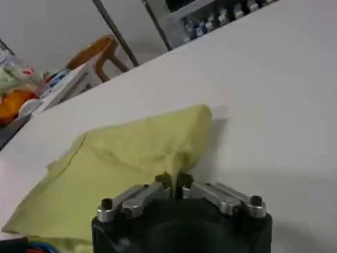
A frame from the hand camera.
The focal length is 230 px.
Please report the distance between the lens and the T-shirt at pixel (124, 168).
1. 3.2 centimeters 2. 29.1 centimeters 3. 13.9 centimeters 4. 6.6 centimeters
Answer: 2.
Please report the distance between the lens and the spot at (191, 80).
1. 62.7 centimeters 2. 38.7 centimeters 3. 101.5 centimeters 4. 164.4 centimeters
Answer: 2.
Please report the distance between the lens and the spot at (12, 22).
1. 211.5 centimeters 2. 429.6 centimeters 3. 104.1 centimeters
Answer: 1.
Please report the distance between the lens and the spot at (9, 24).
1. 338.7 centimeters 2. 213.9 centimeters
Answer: 2.
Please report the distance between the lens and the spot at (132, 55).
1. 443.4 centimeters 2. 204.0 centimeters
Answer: 2.
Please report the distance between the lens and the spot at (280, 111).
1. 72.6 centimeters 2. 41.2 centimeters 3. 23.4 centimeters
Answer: 3.
